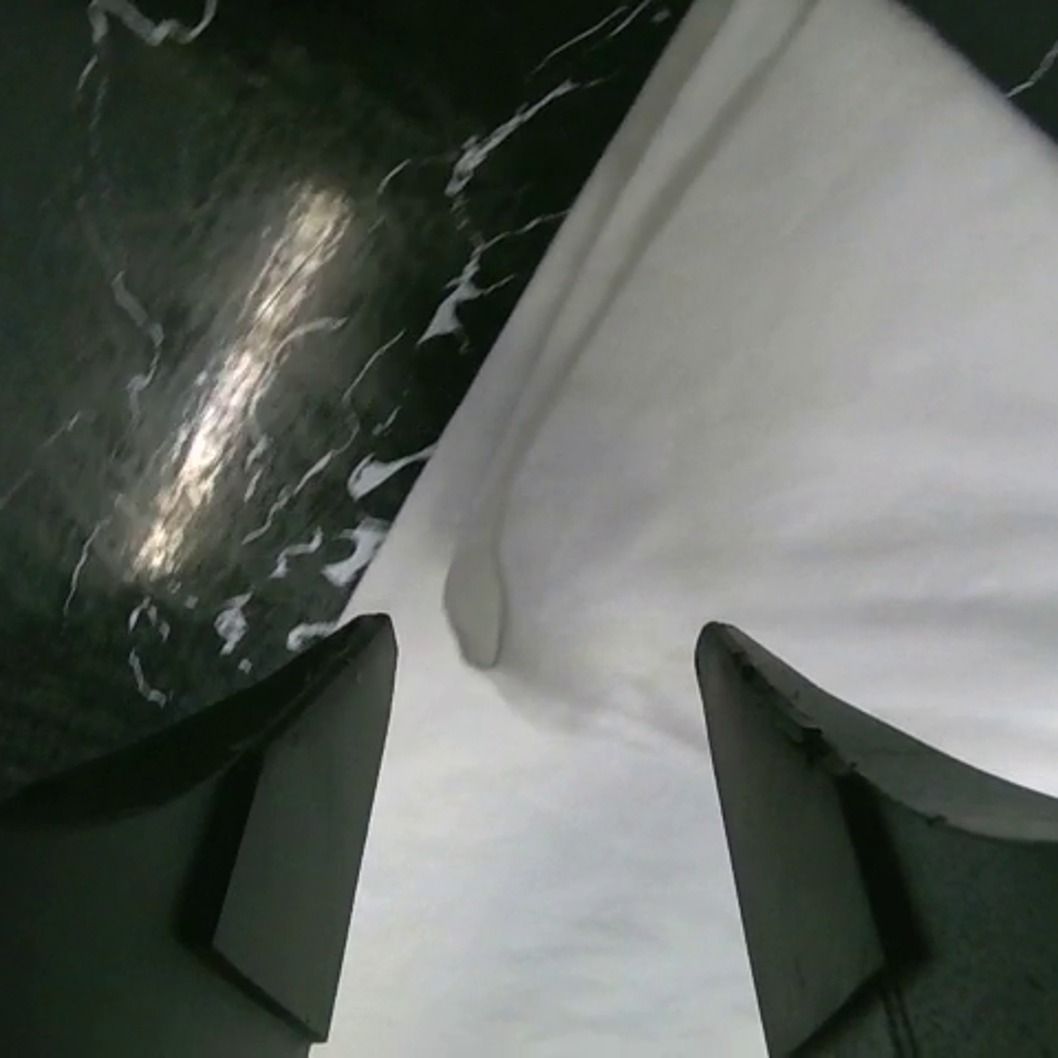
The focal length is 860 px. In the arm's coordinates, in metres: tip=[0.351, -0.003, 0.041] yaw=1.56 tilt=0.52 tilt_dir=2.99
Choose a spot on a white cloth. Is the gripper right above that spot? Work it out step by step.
White cloth: pixel (849, 380)
Where the gripper would land: (534, 573)
Error right in the image ≈ 0.063 m
Error up in the image ≈ 0.041 m
Image right, in the arm's axes = (cos(yaw), sin(yaw)) = (cos(1.56), sin(1.56)) = (0.011, 1.000)
Image up, in the arm's axes = (-sin(yaw), cos(yaw)) = (-1.000, 0.011)
Move = error right · image right + error up · image up = 0.063 · (0.011, 1.000) + 0.041 · (-1.000, 0.011) = (-0.040, 0.063) m
Goal = tip + move = (0.351, -0.003) + (-0.040, 0.063) = (0.311, 0.060) m
Length of the move = √((-0.040)² + 0.063²) = 0.075 m
Lined up (within 0.02 m)? 0.075 ≥ 0.02, so no
